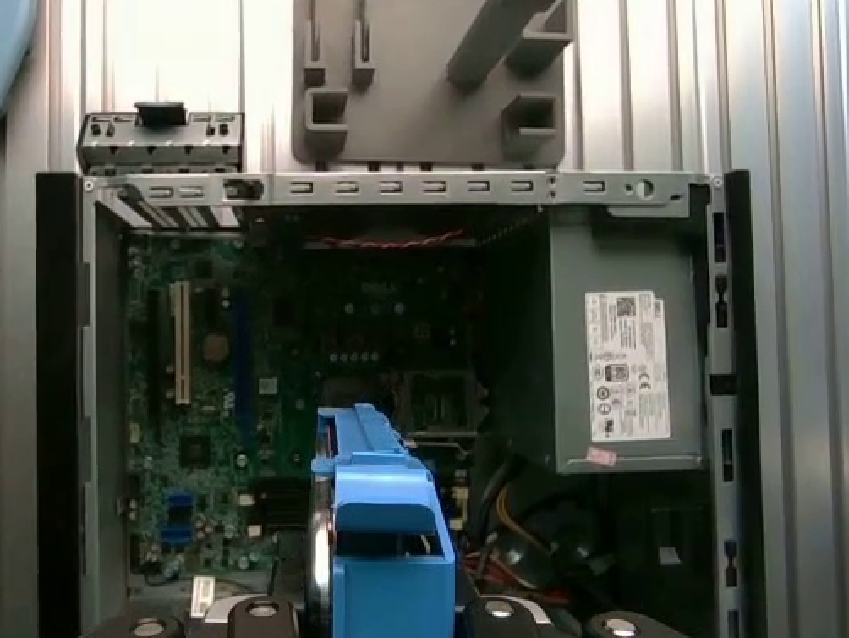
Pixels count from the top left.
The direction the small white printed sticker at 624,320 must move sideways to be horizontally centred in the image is left.
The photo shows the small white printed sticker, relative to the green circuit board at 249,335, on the right.
